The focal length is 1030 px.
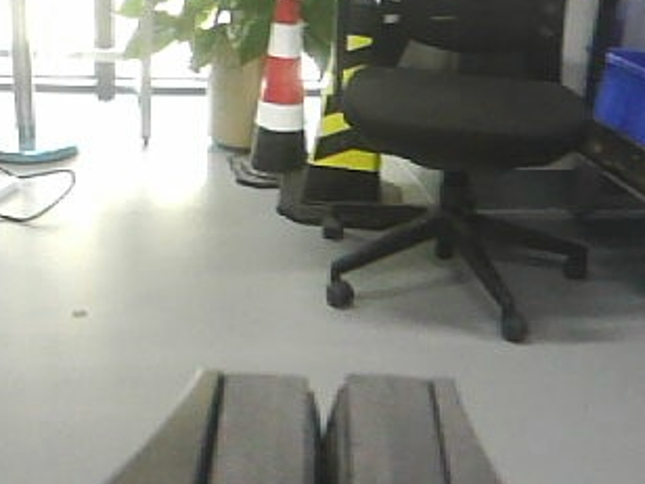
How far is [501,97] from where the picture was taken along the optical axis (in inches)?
83.55

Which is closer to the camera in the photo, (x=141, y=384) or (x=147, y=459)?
(x=147, y=459)

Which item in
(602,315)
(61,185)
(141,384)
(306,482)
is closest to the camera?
(306,482)

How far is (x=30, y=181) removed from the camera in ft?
8.985

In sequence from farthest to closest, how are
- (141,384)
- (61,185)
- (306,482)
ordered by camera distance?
(61,185) > (141,384) > (306,482)

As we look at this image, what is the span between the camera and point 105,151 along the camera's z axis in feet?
9.877

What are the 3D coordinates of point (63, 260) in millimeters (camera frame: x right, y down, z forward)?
(-576, 41, 2299)

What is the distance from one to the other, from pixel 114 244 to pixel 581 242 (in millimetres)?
1163

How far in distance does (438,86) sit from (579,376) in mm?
648

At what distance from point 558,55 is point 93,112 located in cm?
162.5

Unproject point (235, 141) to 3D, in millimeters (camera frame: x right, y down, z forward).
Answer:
(-263, -306, 3118)

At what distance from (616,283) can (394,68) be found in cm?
71.9

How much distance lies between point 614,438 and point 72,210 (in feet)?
4.683

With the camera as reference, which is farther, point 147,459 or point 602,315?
point 602,315

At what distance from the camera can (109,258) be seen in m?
2.319

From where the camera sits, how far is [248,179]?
286.1cm

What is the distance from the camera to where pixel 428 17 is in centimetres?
235.4

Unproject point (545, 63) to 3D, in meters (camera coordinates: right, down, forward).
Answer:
(0.511, -0.410, 2.377)

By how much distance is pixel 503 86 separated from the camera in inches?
86.51

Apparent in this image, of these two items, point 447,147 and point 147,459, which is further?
point 447,147

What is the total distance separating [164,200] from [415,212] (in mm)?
658

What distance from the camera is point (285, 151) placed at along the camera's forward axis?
2.878 metres

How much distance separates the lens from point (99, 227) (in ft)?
8.150
